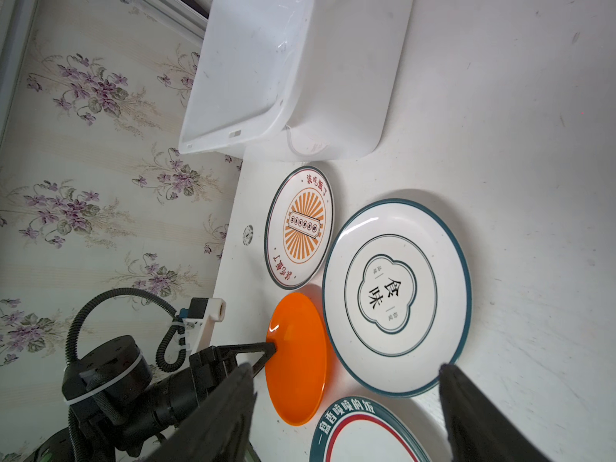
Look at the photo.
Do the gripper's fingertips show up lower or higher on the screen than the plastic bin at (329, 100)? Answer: lower
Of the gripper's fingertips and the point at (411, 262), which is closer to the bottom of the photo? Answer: the gripper's fingertips
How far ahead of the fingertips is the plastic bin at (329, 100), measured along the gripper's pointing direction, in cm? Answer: ~21.0 centimeters
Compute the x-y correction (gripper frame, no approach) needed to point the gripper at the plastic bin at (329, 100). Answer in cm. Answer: 1.0 centimeters left; 7.9 centimeters up
